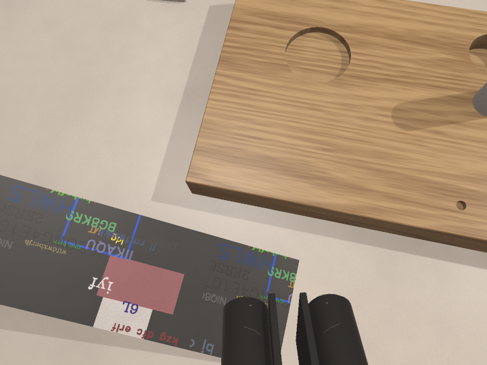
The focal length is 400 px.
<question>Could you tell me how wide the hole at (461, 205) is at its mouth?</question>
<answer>5 millimeters</answer>
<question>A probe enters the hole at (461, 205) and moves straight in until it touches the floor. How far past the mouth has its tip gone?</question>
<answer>3 millimeters</answer>
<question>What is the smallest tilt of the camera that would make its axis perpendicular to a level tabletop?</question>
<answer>19 degrees</answer>
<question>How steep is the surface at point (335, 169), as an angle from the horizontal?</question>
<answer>0 degrees</answer>
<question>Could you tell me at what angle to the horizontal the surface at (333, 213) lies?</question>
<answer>88 degrees</answer>
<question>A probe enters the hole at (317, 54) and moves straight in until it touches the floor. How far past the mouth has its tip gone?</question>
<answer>5 millimeters</answer>
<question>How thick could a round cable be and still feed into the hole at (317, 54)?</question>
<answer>40 millimeters</answer>
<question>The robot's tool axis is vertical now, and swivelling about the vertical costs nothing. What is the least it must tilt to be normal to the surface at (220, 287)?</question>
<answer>15 degrees</answer>
